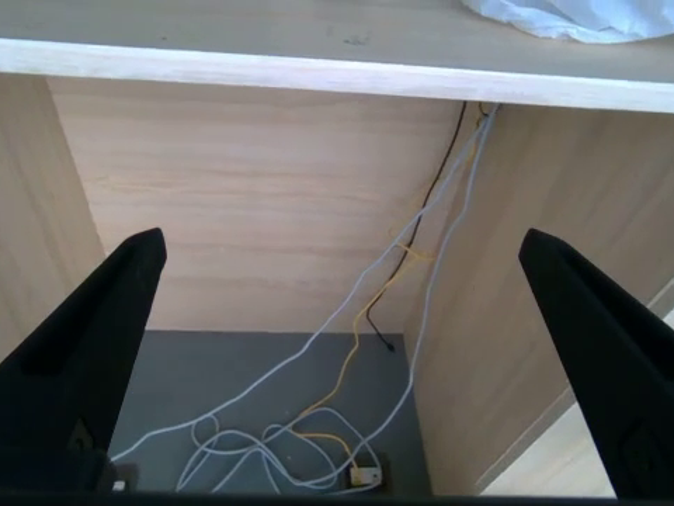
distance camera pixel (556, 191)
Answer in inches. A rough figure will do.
26
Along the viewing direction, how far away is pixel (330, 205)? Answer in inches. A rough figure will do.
38
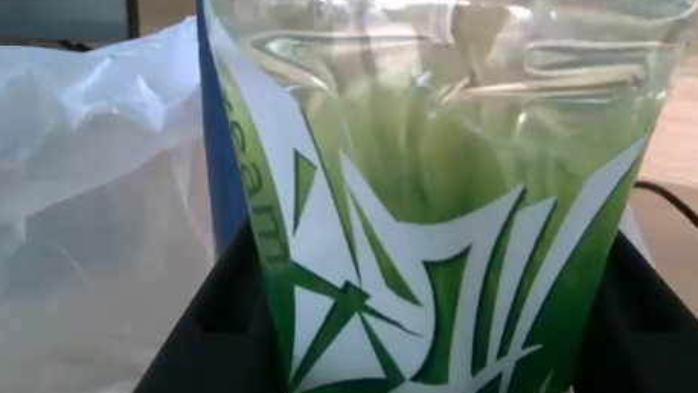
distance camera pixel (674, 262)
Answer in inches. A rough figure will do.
11
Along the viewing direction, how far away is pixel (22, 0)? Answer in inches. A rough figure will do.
17
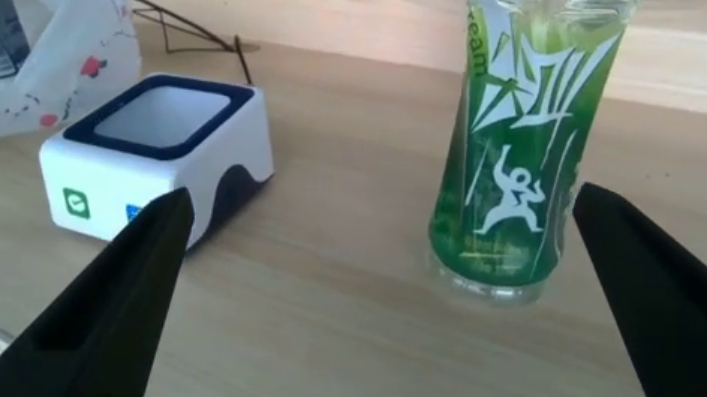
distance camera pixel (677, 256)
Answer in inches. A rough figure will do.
4
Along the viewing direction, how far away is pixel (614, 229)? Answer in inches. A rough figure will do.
4
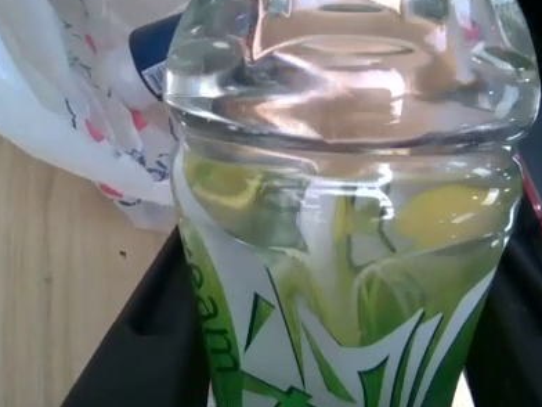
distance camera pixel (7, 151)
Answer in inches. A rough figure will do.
9
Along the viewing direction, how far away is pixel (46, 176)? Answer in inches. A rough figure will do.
10
